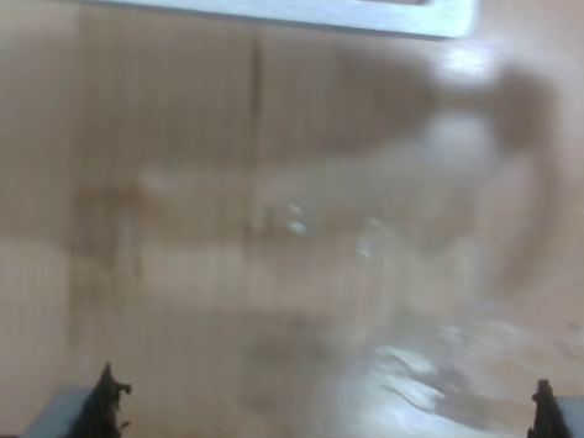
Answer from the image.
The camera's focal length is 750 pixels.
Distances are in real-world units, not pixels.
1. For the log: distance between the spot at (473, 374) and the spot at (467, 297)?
Around 20 mm.
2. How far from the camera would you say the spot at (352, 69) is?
The spot at (352, 69) sits about 170 mm away.
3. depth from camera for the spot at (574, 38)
Looks like 167 mm.
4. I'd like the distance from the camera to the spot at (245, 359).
Somewhere near 184 mm.
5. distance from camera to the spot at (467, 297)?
180 mm from the camera.
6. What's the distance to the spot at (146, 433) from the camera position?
Looks like 187 mm.
